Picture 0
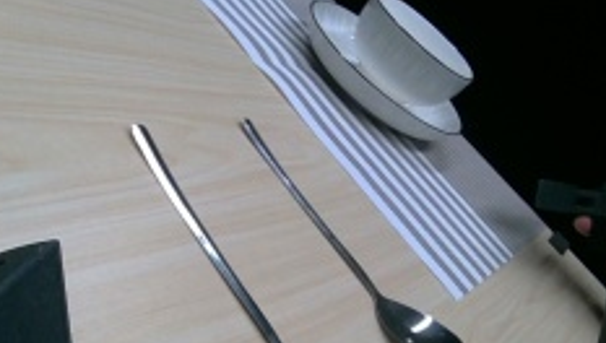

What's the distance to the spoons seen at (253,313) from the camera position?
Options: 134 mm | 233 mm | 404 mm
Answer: 233 mm
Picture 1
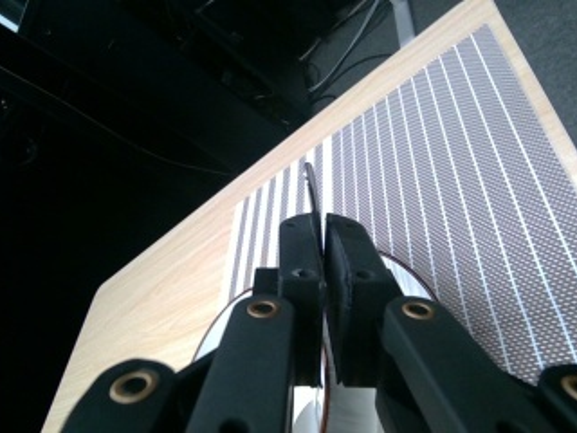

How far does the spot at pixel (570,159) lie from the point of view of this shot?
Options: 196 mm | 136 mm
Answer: 196 mm
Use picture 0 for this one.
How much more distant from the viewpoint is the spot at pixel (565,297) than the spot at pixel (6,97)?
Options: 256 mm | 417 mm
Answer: 256 mm
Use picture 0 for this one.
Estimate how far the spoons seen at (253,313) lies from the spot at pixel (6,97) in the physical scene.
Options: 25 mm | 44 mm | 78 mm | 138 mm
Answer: 138 mm
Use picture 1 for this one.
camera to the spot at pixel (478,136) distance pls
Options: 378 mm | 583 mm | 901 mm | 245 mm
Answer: 245 mm
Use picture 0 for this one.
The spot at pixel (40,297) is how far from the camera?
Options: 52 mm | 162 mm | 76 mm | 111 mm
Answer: 76 mm
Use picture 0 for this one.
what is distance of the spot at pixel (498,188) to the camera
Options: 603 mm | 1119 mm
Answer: 603 mm
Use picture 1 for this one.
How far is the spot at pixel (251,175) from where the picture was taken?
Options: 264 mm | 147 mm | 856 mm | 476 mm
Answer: 476 mm
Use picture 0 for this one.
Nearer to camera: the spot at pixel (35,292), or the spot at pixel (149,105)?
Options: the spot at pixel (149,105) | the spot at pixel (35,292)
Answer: the spot at pixel (35,292)
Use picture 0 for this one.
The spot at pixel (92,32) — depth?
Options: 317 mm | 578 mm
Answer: 317 mm
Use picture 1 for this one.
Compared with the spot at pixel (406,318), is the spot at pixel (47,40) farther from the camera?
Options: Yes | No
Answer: Yes
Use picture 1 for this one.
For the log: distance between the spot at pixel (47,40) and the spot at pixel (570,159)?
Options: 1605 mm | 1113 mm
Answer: 1605 mm
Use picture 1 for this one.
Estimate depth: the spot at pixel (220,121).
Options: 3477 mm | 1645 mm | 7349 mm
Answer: 1645 mm
